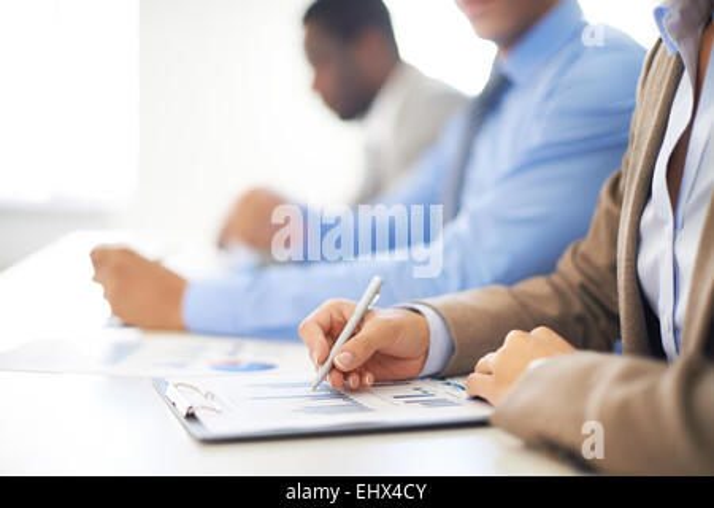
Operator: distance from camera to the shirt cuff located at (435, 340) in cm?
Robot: 119.2 cm
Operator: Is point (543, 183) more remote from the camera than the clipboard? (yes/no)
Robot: yes
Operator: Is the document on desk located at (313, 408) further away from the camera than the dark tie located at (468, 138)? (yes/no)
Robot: no
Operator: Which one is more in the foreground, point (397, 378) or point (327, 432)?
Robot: point (327, 432)
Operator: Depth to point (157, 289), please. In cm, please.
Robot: 158.5 cm
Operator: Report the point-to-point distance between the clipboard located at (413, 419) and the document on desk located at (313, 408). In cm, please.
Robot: 9.7 cm
